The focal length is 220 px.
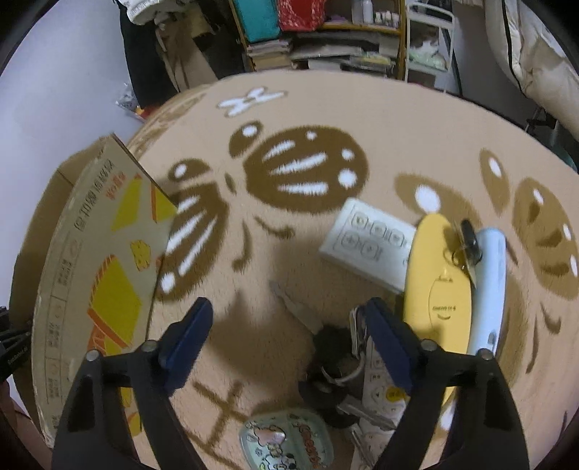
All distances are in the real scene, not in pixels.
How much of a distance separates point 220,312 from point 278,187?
118 millimetres

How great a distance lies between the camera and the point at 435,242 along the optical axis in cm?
13.3

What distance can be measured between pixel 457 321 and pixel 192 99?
530mm

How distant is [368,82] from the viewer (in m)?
0.274

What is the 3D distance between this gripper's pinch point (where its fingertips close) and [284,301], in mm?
27

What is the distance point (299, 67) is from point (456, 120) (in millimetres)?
871

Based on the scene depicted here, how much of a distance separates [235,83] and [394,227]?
0.402 metres

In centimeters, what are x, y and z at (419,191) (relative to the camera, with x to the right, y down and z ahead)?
(11.6, -4.3, 17.2)

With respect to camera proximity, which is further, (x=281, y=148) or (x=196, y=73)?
(x=196, y=73)

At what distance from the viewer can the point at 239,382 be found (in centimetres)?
13.4

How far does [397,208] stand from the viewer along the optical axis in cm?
16.9

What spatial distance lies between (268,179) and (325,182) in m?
0.053

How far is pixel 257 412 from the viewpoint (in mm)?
122

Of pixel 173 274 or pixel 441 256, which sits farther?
pixel 173 274

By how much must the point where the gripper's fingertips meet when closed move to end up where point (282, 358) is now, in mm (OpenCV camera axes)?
(-6, 45, 9)

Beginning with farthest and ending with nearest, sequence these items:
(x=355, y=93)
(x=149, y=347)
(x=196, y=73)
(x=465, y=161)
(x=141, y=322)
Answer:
(x=196, y=73) > (x=355, y=93) > (x=465, y=161) > (x=141, y=322) > (x=149, y=347)

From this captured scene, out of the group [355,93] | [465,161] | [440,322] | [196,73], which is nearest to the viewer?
[440,322]

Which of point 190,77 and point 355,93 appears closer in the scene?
point 355,93

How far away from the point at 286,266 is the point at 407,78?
3.351ft

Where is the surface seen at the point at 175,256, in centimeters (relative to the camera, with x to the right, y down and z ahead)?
(-10.7, 1.5, 18.9)

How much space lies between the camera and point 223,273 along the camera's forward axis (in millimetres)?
173

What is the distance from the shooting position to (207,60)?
0.728 meters

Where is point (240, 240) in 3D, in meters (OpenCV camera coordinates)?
(-0.041, 0.001, 0.183)

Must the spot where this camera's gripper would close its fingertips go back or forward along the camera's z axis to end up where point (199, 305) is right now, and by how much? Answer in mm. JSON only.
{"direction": "back", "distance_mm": 34}

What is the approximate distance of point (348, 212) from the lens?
0.517ft

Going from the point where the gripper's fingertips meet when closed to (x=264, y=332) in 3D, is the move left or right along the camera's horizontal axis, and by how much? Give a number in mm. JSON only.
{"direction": "left", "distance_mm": 19}

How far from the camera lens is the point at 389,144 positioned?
7.88 inches
